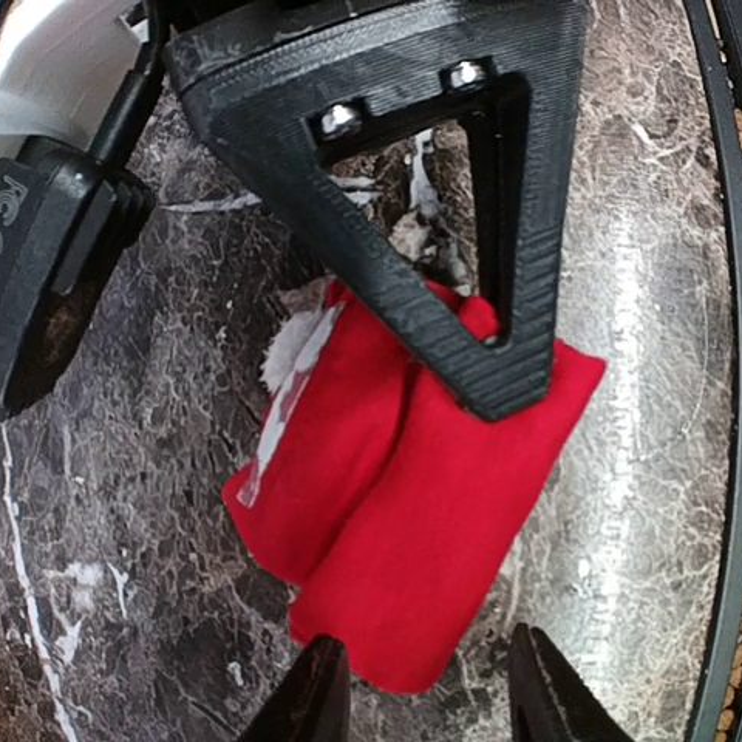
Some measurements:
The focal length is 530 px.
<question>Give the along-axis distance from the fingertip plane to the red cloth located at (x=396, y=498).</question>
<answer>2.6 cm forward.</answer>
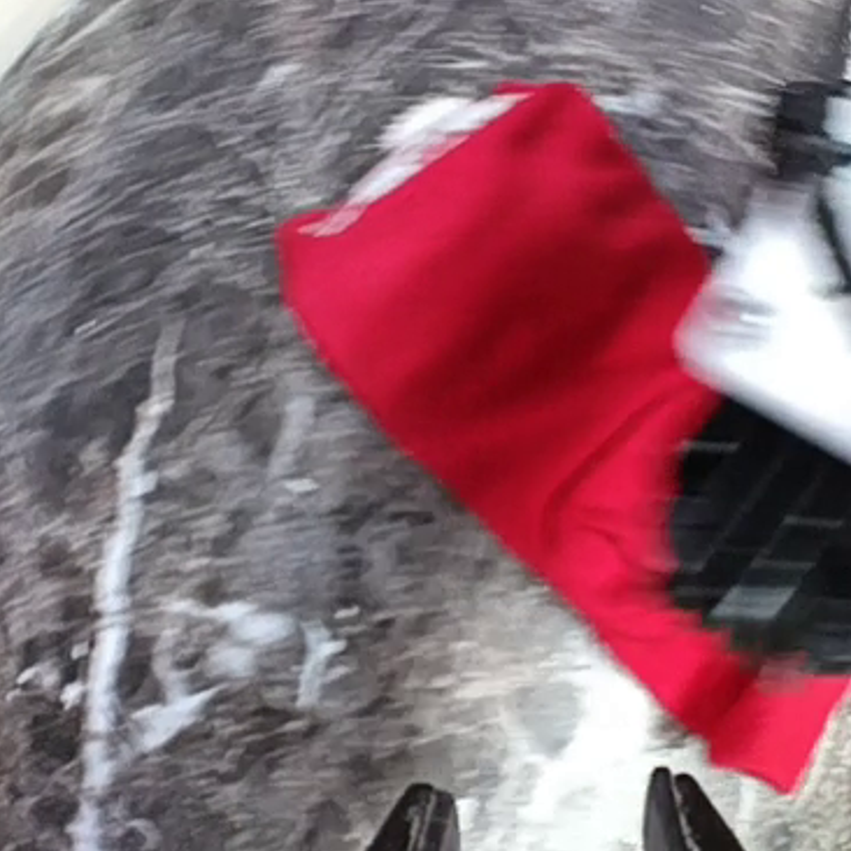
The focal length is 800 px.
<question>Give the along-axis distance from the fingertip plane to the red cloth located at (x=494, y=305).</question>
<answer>10.9 cm forward.</answer>
